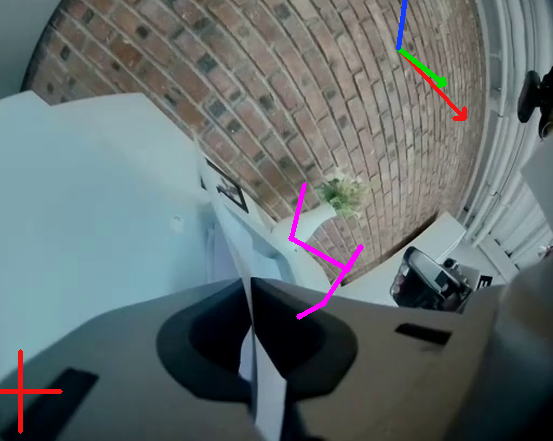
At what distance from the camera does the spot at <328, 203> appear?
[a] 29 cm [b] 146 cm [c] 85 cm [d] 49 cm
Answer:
d
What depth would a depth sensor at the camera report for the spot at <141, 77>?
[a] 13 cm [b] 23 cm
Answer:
b
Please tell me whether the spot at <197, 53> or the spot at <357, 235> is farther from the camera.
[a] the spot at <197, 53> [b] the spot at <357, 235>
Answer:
b
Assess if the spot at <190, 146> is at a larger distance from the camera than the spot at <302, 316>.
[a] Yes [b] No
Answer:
a
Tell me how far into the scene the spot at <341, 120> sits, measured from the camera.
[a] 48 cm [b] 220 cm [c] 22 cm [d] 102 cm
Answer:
a
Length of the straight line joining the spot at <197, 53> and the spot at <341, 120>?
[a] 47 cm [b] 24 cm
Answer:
a
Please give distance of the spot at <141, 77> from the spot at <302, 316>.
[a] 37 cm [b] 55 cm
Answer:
b
